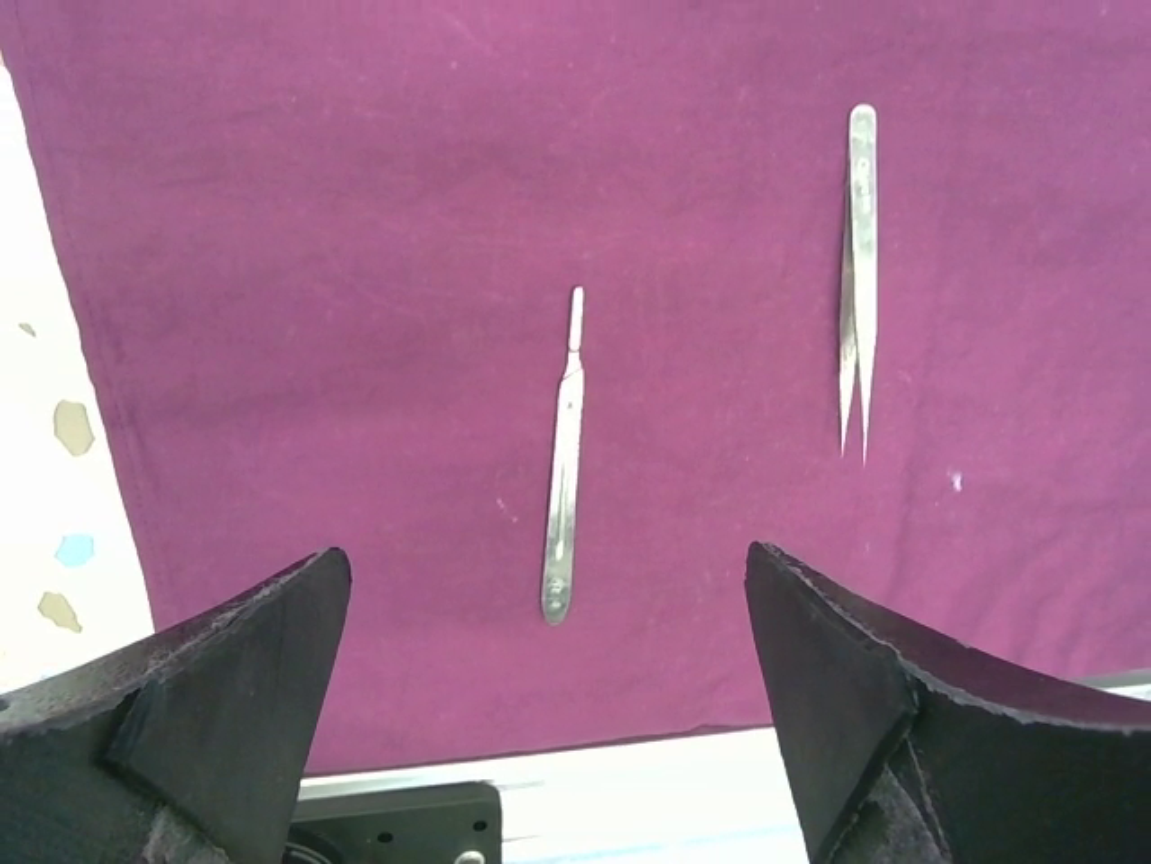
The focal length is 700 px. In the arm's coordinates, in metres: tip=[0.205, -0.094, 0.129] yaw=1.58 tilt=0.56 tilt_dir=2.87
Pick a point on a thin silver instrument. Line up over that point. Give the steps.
Thin silver instrument: pixel (569, 409)
Going straight down, the gripper lands at: (504, 409)
Error right in the picture ≈ 0.024 m
Error up in the picture ≈ -0.001 m
Picture right, in the arm's axes = (cos(yaw), sin(yaw)) = (cos(1.58), sin(1.58)) = (-0.009, 1.000)
Picture up, in the arm's axes = (-sin(yaw), cos(yaw)) = (-1.000, -0.009)
Move = error right * picture right + error up * picture up = 0.024 * (-0.009, 1.000) + (-0.001) * (-1.000, -0.009) = (0.001, 0.024) m
New position = tip + move = (0.205, -0.094) + (0.001, 0.024) = (0.206, -0.070) m
Distance to move = sqrt(0.001^2 + 0.024^2) = 0.024 m
Already lined up (within 0.02 m)? 0.024 >= 0.02, so no
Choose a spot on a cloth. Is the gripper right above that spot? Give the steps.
Cloth: pixel (330, 215)
Going straight down, the gripper lands at: (504, 409)
Error right in the picture ≈ -0.055 m
Error up in the picture ≈ 0.068 m
Picture right, in the arm's axes = (cos(yaw), sin(yaw)) = (cos(1.58), sin(1.58)) = (-0.009, 1.000)
Picture up, in the arm's axes = (-sin(yaw), cos(yaw)) = (-1.000, -0.009)
Move = error right * picture right + error up * picture up = -0.055 * (-0.009, 1.000) + 0.068 * (-1.000, -0.009) = (-0.068, -0.056) m
New position = tip + move = (0.205, -0.094) + (-0.068, -0.056) = (0.137, -0.150) m
Distance to move = sqrt((-0.068)^2 + (-0.056)^2) = 0.088 m
Lined up (within 0.02 m)? 0.088 >= 0.02, so no
